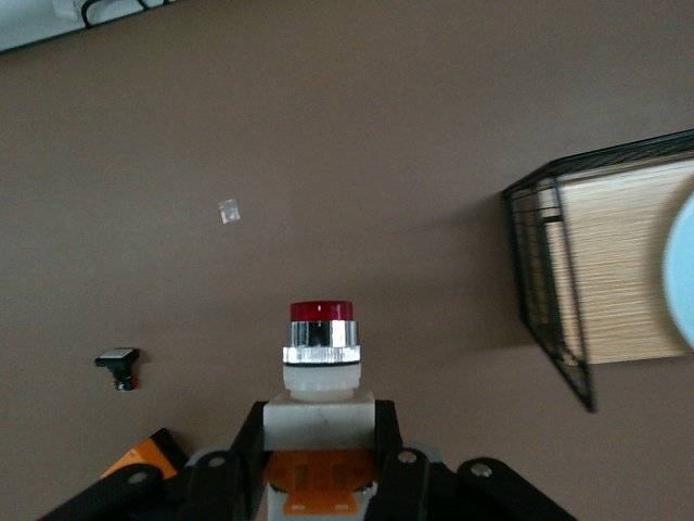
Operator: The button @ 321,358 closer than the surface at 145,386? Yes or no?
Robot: yes
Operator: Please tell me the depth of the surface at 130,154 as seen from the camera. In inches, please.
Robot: 23.4 in
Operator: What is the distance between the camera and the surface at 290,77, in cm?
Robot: 52.9 cm
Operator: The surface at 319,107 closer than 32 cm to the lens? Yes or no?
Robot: no
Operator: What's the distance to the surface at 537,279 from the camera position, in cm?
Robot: 47.6 cm
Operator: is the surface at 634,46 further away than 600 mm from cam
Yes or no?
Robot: no
